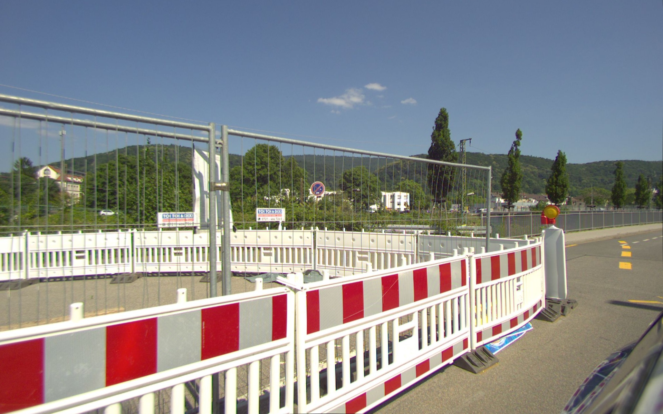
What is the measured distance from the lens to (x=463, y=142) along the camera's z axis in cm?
4025

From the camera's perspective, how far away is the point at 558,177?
24666 mm

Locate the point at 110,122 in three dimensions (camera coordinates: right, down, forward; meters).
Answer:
(-1.27, -0.46, 2.02)

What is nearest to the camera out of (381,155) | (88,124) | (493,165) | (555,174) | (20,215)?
(88,124)

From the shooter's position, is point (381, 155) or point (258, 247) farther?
point (258, 247)

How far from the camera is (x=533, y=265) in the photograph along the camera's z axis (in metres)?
9.33

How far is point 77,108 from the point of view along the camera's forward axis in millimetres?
1779

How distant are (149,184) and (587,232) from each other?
2351 centimetres

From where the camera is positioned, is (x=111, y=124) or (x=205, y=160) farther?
(x=205, y=160)

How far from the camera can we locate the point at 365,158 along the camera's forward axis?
9.67 ft

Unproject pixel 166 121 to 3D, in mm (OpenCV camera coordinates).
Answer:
(-967, -475, 2064)

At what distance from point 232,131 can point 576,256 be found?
39.9ft

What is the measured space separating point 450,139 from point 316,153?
1501cm

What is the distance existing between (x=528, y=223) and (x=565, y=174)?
1049 centimetres

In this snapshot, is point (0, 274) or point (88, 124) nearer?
point (88, 124)

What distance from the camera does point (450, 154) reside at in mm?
16076

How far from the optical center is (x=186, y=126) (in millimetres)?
2105

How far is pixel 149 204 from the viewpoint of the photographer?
14086 millimetres

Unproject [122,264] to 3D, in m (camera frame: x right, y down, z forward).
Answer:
(-4.75, 1.37, 7.95)

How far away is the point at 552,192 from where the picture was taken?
24.8 m

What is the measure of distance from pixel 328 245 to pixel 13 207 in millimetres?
12648

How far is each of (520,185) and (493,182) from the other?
18.6m

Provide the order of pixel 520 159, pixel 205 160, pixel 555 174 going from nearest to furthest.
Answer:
pixel 205 160 < pixel 520 159 < pixel 555 174
